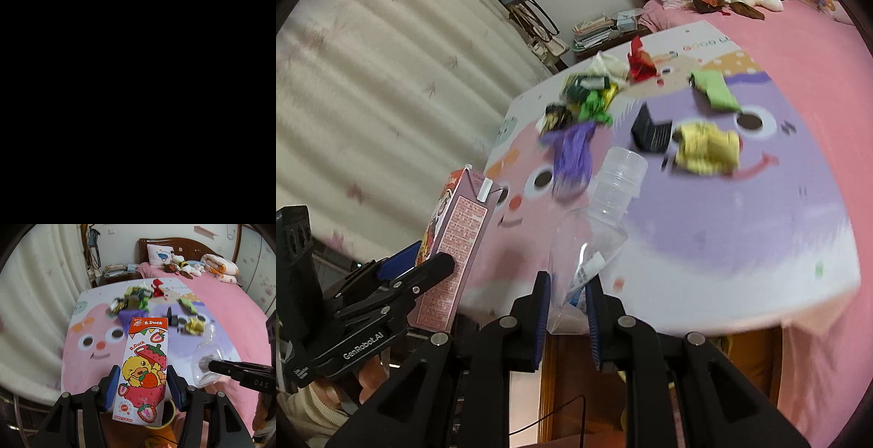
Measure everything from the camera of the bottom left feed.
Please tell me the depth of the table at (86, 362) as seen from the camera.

30.0 centimeters

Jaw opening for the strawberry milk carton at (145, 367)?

4.8 centimeters

